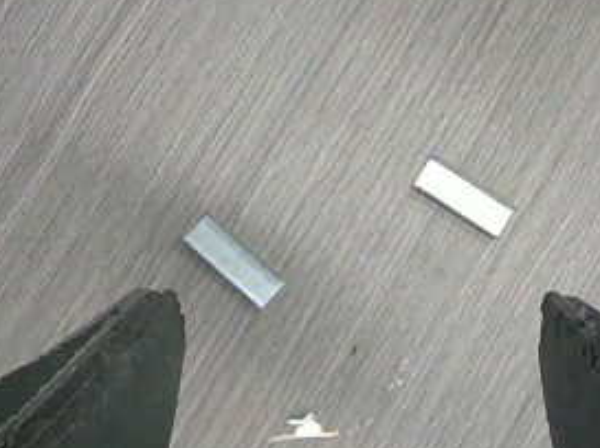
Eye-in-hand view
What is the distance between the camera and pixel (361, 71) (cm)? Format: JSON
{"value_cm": 29.8}

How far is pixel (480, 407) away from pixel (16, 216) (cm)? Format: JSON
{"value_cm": 17.1}

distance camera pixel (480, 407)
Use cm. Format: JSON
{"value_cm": 30.6}

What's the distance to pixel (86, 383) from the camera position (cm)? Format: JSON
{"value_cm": 10.4}

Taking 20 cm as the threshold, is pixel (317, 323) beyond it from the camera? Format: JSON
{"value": true}

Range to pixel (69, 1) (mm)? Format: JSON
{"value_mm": 289}

